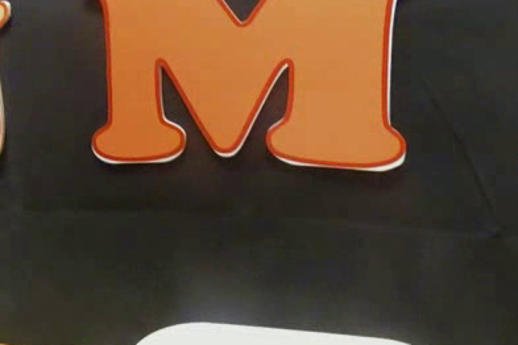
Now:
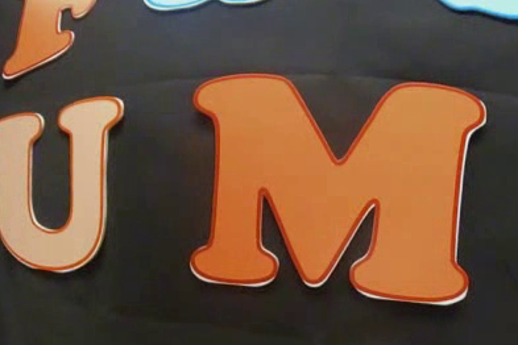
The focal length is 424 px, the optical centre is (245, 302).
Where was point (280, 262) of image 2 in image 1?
[186, 133]
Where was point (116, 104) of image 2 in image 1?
[3, 6]
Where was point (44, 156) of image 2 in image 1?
out of view
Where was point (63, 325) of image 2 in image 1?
out of view
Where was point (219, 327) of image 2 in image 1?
[134, 213]
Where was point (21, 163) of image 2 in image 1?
out of view
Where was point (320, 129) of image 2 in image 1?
out of view
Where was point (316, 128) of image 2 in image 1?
out of view
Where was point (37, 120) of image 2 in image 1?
out of view
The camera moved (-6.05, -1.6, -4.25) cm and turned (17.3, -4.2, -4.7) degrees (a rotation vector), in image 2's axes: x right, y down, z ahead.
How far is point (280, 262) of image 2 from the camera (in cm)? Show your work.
In image 1: (186, 133)
Lens distortion: too large to triangulate
Depth ≈ 51.6 cm
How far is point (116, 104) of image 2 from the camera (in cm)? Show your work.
In image 1: (3, 6)
Lens distortion: too large to triangulate
Depth ≈ 50.2 cm
